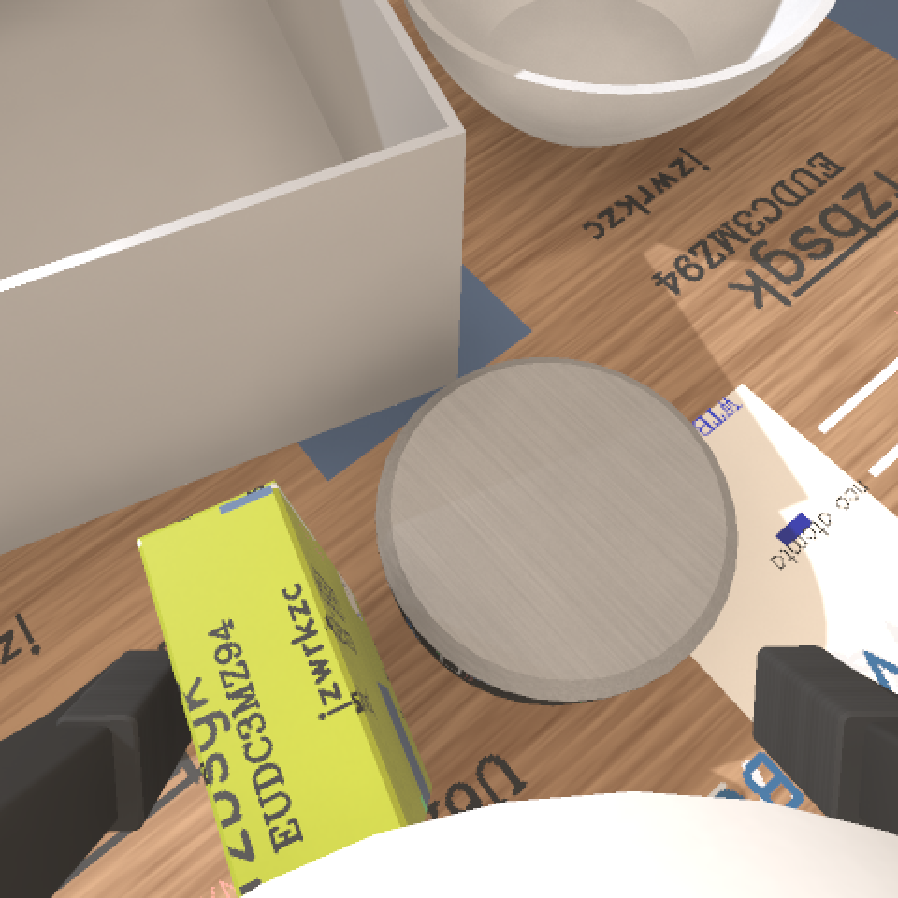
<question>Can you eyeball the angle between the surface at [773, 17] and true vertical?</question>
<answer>33 degrees</answer>
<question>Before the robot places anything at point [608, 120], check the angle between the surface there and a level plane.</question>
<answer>64 degrees</answer>
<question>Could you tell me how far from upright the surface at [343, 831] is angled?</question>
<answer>90 degrees</answer>
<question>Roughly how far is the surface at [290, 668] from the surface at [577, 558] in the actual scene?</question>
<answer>84 mm</answer>
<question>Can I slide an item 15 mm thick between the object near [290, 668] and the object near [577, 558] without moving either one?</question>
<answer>No</answer>
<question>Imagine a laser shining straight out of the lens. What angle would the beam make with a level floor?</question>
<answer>67 degrees</answer>
